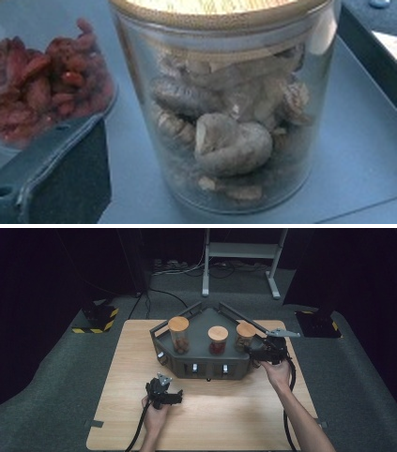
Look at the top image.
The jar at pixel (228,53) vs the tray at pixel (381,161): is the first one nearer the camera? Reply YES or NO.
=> YES
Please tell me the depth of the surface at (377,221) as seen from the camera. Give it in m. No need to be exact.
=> ~0.11 m
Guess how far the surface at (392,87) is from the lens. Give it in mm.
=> ~168 mm
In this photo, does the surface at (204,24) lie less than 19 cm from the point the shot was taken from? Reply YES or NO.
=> YES
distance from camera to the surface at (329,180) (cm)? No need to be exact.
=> ~15 cm
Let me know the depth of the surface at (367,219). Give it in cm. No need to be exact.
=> ~12 cm
